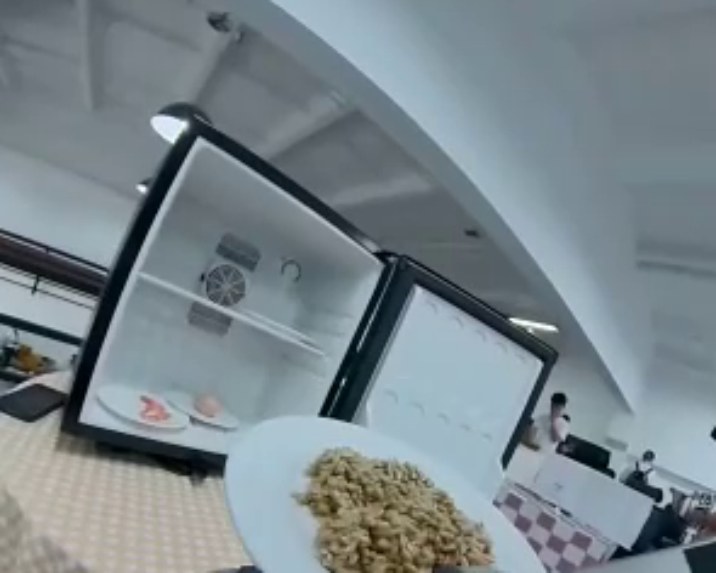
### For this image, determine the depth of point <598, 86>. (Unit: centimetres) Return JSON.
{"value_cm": 248.9}

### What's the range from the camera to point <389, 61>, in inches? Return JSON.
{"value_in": 65.1}

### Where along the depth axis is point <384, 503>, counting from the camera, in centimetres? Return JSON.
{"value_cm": 11.2}

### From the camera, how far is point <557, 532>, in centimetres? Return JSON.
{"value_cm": 118.8}

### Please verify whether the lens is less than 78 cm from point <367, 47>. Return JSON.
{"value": false}

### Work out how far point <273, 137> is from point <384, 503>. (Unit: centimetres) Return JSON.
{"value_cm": 480.8}

